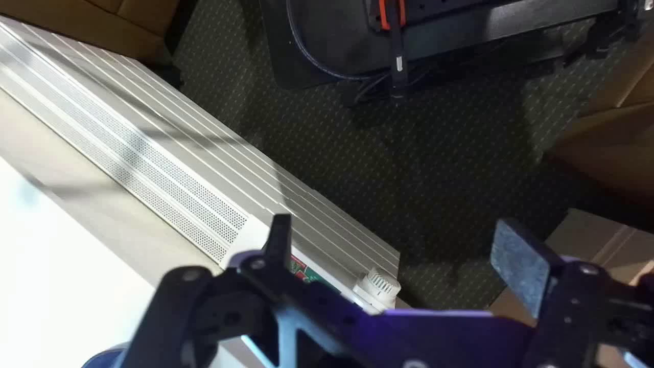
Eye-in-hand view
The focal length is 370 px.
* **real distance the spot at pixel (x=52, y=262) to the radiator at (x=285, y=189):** 56 centimetres
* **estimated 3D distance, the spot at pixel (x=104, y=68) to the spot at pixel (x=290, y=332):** 114 centimetres
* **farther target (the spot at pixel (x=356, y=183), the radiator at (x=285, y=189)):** the spot at pixel (x=356, y=183)
